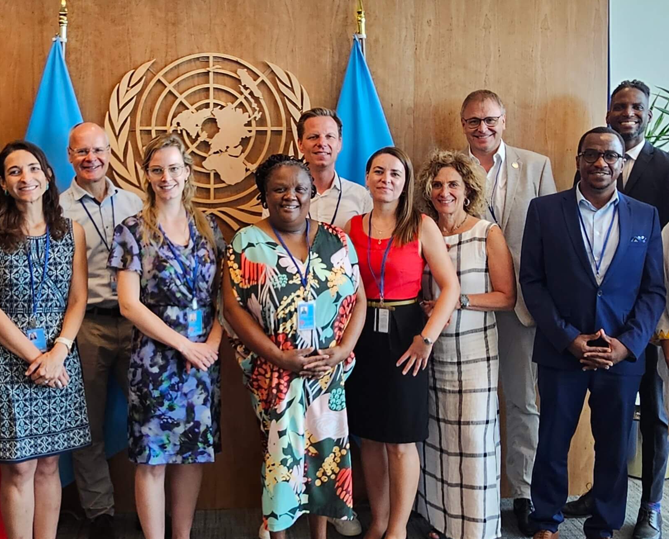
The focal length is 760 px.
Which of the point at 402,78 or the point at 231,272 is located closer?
the point at 231,272

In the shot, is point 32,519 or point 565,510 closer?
point 32,519

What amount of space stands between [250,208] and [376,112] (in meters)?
0.75

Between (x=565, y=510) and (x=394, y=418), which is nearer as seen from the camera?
(x=394, y=418)

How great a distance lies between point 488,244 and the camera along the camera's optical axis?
9.78 ft

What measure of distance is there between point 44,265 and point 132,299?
33cm

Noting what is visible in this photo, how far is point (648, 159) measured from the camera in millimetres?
3324

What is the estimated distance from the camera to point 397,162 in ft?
9.19

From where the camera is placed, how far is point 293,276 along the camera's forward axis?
104 inches

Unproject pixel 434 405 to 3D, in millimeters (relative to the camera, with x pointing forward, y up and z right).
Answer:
(2987, -543, 399)

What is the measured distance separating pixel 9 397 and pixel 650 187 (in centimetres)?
271

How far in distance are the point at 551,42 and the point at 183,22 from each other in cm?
177

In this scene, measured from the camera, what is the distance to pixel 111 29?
3.60 metres

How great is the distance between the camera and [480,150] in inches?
135

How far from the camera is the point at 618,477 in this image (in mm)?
2875

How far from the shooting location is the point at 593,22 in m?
3.75

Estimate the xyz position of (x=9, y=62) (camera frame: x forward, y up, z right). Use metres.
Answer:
(3.57, 0.96, -1.50)

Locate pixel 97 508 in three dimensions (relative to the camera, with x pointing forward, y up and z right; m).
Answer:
(3.33, -1.06, -1.06)

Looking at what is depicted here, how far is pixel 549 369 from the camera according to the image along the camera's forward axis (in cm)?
294

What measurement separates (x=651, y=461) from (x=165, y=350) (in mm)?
2139

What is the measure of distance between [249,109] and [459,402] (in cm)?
171
